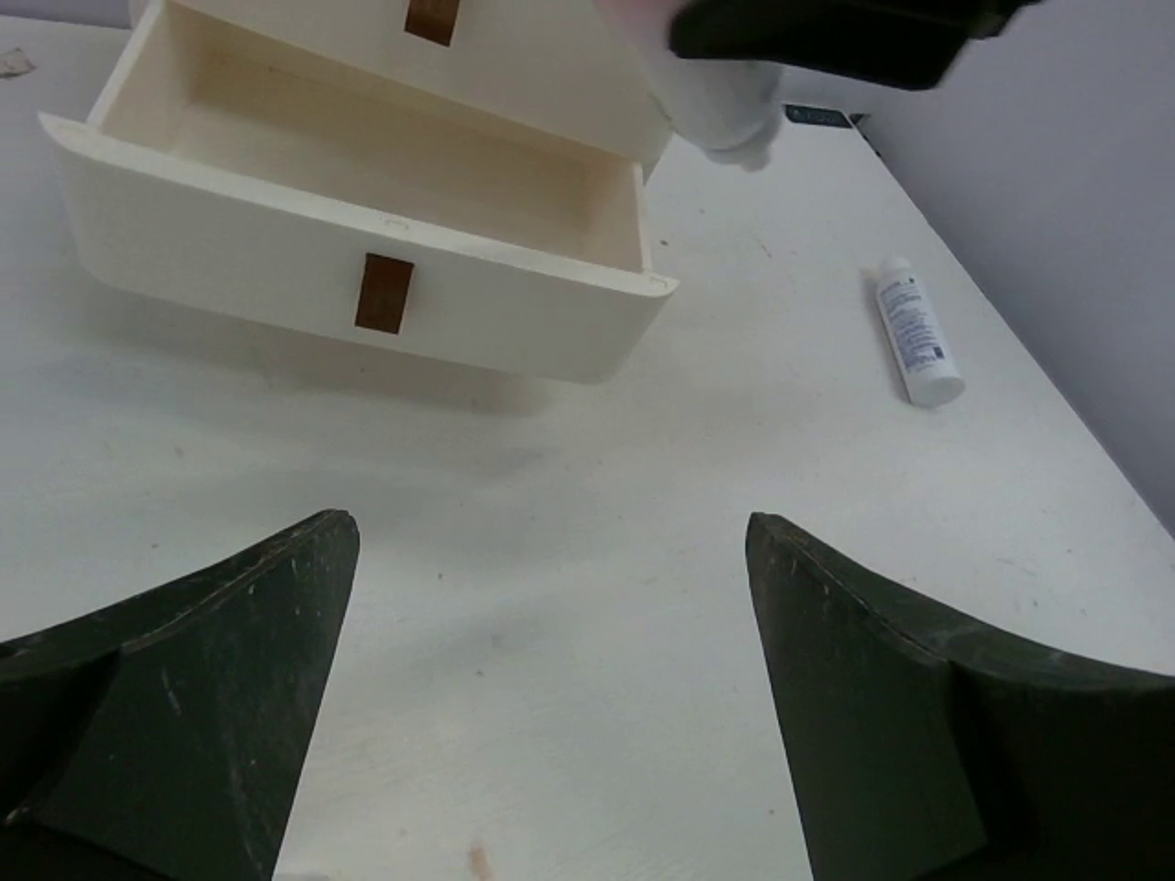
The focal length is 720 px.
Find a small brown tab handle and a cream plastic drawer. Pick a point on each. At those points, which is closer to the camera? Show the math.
Small brown tab handle: at (386, 274), depth: about 31.0 cm
Cream plastic drawer: at (223, 123), depth: about 37.9 cm
Compare the depths: 31.0 < 37.9
Closer: small brown tab handle
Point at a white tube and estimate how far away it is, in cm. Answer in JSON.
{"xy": [928, 368], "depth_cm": 59.5}
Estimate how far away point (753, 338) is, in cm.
58.7
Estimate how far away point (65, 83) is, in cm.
46.5
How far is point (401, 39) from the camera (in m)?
0.328
